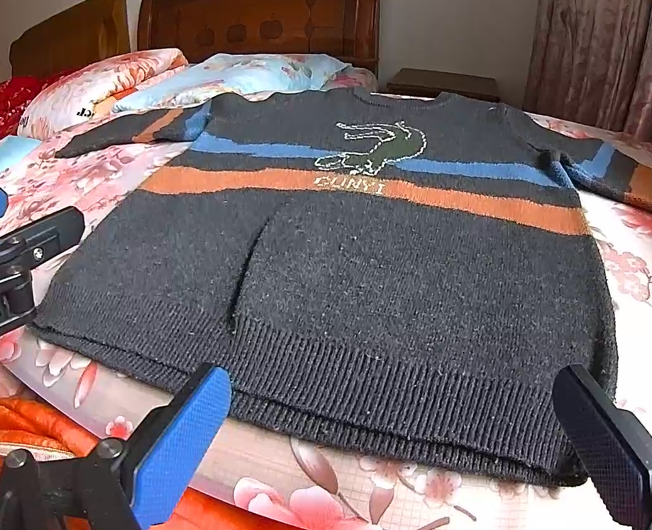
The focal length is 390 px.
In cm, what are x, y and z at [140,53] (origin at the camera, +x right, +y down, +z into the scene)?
(-79.2, -82.8, 126.4)

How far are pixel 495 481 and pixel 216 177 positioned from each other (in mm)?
317

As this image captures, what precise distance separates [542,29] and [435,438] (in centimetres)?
160.6

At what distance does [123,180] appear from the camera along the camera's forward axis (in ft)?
1.24

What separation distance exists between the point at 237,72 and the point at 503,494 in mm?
1216

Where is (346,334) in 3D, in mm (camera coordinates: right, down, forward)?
(10, 36, 195)

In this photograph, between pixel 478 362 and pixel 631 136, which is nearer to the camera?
pixel 478 362

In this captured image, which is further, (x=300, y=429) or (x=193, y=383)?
(x=300, y=429)

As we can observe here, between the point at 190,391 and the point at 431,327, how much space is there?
13.5 cm

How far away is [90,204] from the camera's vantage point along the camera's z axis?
344 millimetres

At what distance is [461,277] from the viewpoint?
219 mm

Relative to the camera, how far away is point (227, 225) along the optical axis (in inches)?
10.94

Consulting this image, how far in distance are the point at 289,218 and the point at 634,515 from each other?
25.3 cm

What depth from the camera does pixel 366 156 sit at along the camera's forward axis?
0.35m

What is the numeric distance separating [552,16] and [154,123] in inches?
54.00

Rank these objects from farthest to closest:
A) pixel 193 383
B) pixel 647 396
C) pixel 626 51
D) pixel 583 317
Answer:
pixel 626 51 → pixel 583 317 → pixel 647 396 → pixel 193 383

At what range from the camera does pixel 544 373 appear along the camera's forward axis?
0.16 meters

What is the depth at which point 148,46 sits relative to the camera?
1850mm

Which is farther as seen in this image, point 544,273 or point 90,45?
point 90,45

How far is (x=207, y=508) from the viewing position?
0.14 meters

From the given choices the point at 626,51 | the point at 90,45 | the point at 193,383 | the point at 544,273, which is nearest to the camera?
the point at 193,383

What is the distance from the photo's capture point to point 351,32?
1.55m

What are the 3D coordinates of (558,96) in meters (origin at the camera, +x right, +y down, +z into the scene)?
(0.738, -0.552, 0.994)
